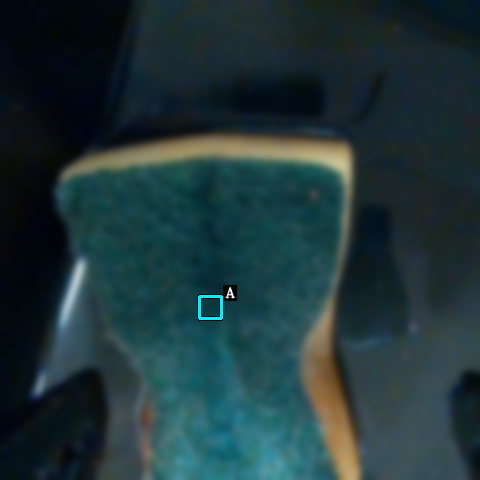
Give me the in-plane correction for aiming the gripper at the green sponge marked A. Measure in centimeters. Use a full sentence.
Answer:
The alignment correction needed for the green sponge marked A in the gripper's own frame is 1.3 centimetres to the left and 2.3 centimetres up.
